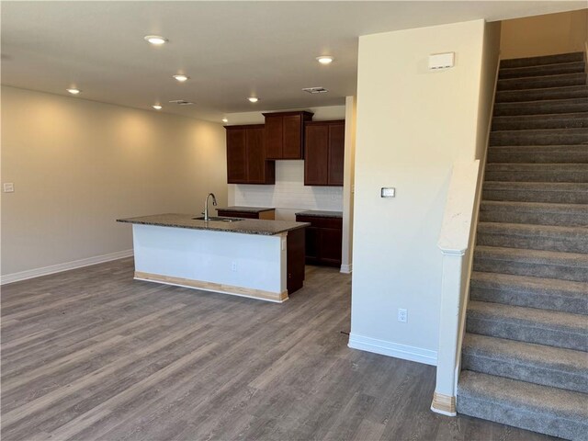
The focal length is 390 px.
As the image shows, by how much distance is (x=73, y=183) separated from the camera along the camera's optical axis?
19.6ft

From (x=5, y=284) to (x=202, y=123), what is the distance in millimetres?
4654

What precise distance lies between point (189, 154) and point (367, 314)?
5862mm

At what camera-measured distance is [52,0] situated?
2455 millimetres

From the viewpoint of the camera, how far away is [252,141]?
684 cm

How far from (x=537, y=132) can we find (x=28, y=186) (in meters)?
6.41

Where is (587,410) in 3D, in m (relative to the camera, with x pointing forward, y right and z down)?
(2.24, 1.67, 1.08)

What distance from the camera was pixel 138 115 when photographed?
22.6ft

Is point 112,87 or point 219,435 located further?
point 112,87

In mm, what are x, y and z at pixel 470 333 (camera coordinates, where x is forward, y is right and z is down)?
(2863, 1284, 817)

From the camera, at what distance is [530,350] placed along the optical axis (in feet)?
8.51

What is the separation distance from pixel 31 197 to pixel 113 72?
95.9 inches

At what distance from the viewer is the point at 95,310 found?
425cm

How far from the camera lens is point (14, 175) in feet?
17.2

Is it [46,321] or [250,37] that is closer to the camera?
[250,37]

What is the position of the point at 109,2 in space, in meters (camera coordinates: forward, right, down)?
(2.46, -1.15, -1.36)

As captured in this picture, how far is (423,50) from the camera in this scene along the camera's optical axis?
9.52 ft

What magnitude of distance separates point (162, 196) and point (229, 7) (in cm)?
543

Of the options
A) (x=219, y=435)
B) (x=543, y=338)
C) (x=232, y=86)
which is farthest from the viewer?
(x=232, y=86)

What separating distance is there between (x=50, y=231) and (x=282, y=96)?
3.86m

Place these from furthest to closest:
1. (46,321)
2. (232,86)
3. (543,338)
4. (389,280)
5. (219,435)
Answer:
(232,86) > (46,321) > (389,280) > (543,338) > (219,435)

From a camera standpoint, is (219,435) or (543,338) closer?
(219,435)

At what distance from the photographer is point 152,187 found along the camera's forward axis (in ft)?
23.7
